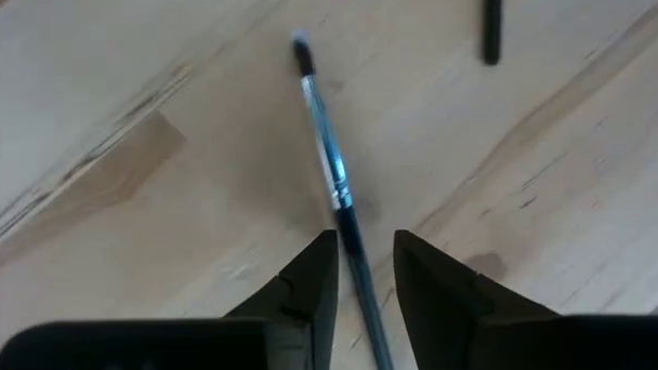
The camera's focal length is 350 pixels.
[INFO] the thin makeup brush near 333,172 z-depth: 11 centimetres
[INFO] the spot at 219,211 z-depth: 11 centimetres
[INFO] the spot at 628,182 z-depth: 13 centimetres
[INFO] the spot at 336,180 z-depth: 11 centimetres
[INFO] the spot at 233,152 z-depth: 11 centimetres
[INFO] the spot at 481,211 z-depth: 12 centimetres
